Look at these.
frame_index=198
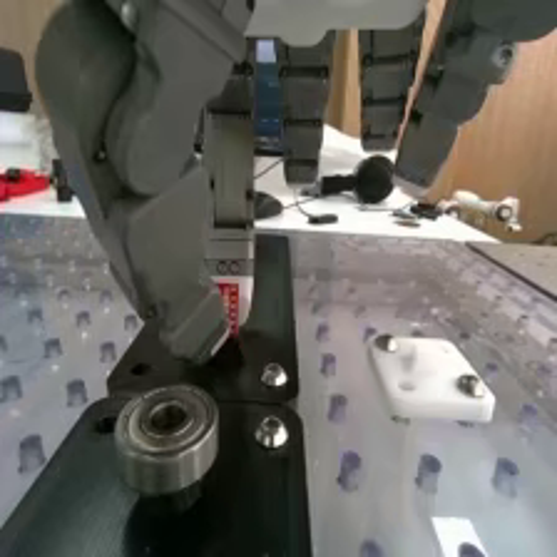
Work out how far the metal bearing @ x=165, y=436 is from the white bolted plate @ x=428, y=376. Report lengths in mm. around 102 millimetres
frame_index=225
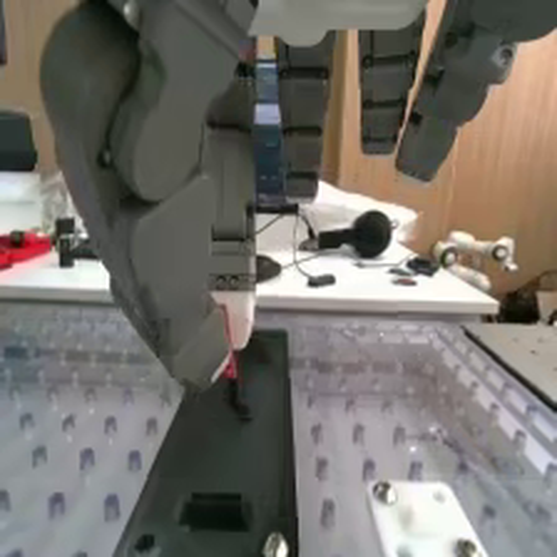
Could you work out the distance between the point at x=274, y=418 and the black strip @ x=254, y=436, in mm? around 17 millimetres
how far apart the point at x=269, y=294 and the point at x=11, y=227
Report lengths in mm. around 994 millimetres
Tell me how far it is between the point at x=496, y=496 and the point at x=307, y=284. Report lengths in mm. around 555 millimetres
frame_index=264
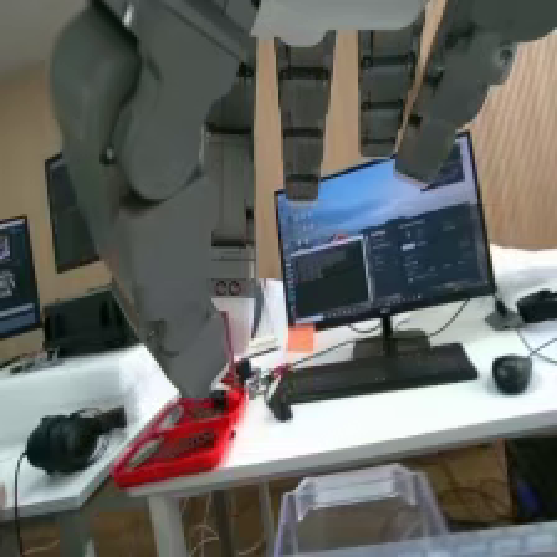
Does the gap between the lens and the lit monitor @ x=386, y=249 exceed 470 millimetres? yes
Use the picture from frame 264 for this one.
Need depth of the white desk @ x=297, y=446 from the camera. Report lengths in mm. around 609 millimetres
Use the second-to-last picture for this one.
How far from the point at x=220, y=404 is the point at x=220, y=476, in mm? around 51 millimetres
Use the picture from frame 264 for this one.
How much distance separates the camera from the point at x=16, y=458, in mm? around 847 millimetres
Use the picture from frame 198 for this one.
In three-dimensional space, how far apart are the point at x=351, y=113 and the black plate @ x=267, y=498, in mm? around 2551 millimetres
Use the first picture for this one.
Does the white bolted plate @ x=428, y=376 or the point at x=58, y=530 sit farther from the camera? the white bolted plate @ x=428, y=376
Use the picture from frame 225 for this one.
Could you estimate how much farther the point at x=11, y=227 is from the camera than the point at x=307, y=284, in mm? around 397 millimetres
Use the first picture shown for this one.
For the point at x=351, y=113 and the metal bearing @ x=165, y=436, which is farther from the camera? the point at x=351, y=113
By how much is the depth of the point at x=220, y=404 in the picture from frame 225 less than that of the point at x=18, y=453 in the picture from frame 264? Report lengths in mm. 664 millimetres
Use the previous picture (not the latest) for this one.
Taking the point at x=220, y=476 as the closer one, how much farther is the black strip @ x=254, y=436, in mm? around 25 millimetres
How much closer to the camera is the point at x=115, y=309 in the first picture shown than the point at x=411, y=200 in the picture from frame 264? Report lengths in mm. 727 millimetres
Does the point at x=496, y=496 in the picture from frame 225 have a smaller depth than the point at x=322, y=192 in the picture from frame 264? yes
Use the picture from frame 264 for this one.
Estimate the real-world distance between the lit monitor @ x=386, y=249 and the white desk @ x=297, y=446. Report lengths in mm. around 500 millimetres
